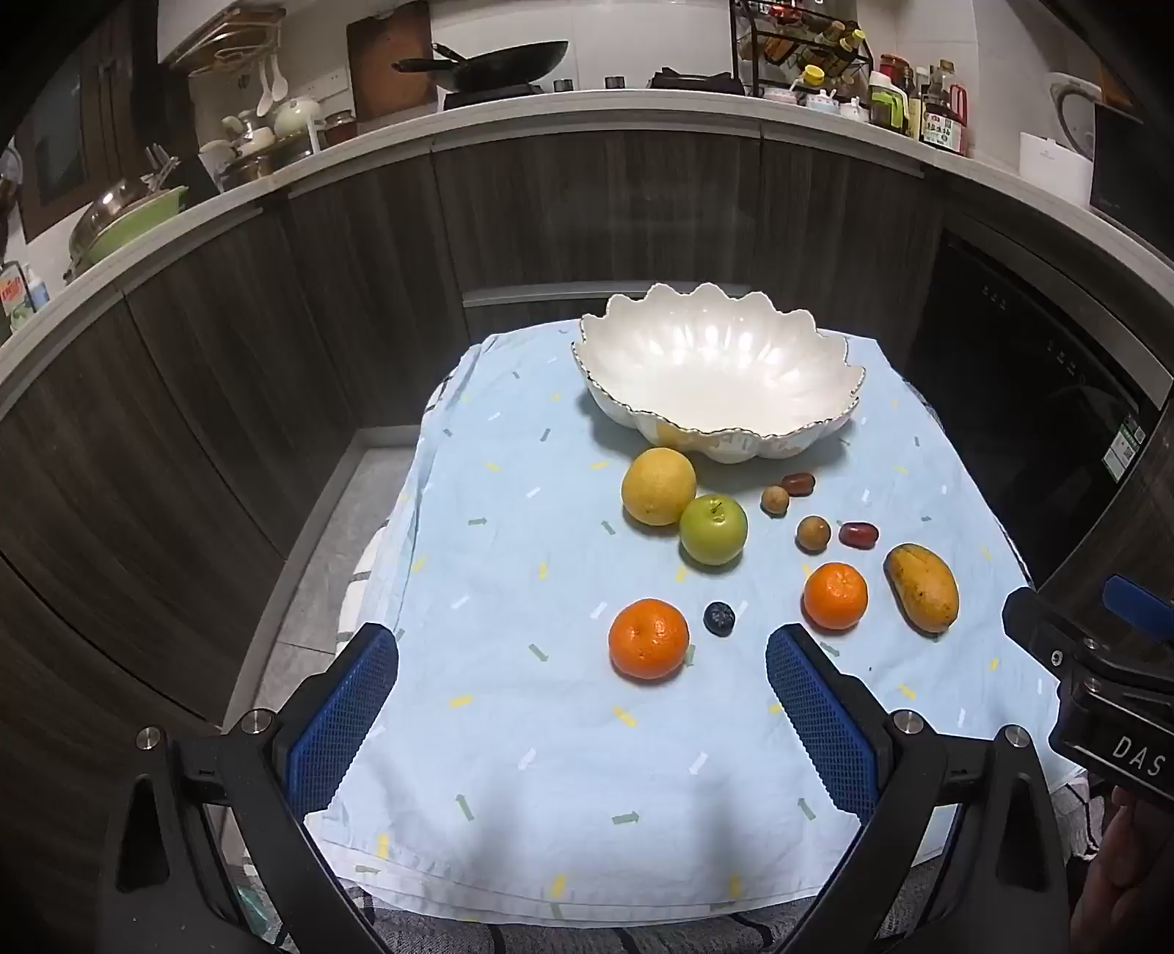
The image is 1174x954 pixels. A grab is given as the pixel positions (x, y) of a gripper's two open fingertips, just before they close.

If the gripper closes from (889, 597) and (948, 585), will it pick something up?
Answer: Yes

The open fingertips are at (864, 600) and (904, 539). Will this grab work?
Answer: No

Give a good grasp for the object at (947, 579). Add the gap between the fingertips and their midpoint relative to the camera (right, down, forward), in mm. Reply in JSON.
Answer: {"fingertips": [[884, 619], [960, 589]], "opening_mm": 87, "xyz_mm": [250, 75, 253]}

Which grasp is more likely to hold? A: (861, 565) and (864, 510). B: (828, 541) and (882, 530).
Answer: A

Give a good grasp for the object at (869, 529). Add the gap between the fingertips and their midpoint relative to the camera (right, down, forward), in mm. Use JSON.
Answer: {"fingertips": [[858, 556], [867, 520]], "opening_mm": 42, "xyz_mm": [219, 29, 305]}

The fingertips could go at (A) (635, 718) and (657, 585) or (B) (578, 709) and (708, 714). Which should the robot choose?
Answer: A

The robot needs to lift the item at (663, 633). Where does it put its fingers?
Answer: [[593, 640], [703, 653]]

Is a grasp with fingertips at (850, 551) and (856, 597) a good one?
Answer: No

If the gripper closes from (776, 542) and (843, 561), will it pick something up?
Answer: No

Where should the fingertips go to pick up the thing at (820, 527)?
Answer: [[792, 520], [831, 556]]

